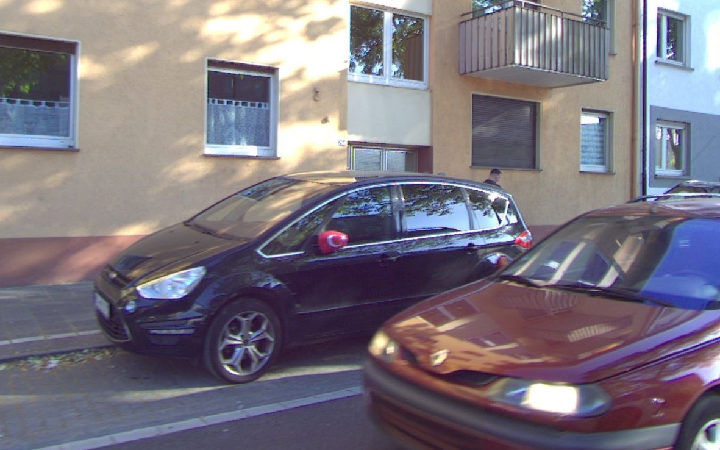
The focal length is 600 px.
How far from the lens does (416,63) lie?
12.1 meters

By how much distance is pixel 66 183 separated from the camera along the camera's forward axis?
7.85 metres

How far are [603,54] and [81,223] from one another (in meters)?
12.7

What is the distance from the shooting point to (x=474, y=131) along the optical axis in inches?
500

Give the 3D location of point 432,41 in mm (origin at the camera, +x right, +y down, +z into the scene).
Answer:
(1399, -3446, 11741)

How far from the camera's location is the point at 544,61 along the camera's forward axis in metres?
11.7

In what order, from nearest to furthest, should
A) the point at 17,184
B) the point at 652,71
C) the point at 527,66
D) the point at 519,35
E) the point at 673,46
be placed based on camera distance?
the point at 17,184, the point at 519,35, the point at 527,66, the point at 652,71, the point at 673,46

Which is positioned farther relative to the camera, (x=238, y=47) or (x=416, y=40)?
(x=416, y=40)

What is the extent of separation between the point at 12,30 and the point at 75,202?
2353 millimetres

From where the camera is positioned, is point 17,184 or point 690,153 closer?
point 17,184

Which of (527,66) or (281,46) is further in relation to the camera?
(527,66)

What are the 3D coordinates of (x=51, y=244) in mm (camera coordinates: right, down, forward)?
(-4180, 262, 7773)

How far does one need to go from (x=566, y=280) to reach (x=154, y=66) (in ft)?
22.1

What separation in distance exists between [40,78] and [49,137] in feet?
15.6

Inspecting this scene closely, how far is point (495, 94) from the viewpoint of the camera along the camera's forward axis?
42.7 feet

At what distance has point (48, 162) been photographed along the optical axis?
7.70 metres

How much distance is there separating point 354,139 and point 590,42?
528 centimetres

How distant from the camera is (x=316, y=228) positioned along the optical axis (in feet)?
16.5

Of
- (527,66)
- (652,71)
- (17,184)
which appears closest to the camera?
(17,184)

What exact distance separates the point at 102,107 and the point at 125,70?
0.62 meters

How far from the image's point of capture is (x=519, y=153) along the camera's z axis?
13.6m

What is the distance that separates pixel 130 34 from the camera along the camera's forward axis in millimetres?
8186

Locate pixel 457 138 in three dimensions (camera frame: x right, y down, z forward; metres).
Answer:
(1.94, -1.69, 12.29)
